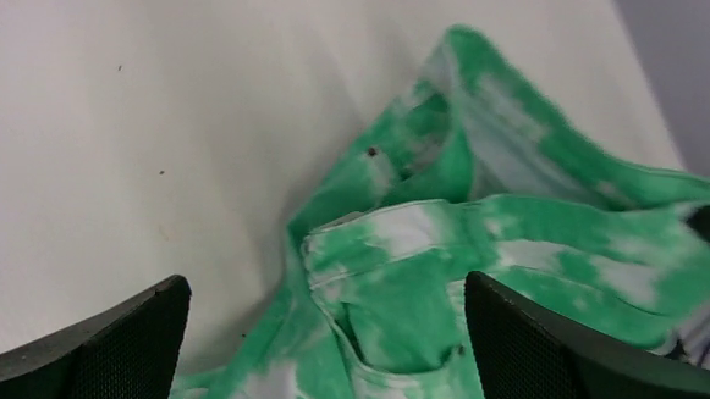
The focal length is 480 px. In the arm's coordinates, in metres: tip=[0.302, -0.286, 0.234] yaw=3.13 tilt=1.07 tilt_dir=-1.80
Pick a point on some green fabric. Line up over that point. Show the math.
Green fabric: pixel (351, 393)
Spot straight below the gripper: (218, 292)
Offset right in the image ≈ 0.069 m
Offset up in the image ≈ -0.062 m
Image right, in the arm's axes = (cos(yaw), sin(yaw)) = (cos(3.13), sin(3.13)) = (-1.000, 0.012)
Image up, in the arm's axes = (-sin(yaw), cos(yaw)) = (-0.012, -1.000)
Move = offset right × image right + offset up × image up = 0.069 × (-1.000, 0.012) + (-0.062) × (-0.012, -1.000) = (-0.068, 0.063) m
Target = tip + move = (0.302, -0.286) + (-0.068, 0.063) = (0.234, -0.223) m
Length of the move = √((-0.068)² + 0.063²) = 0.093 m
Already lined up (within 0.02 m)? 0.093 ≥ 0.02, so no
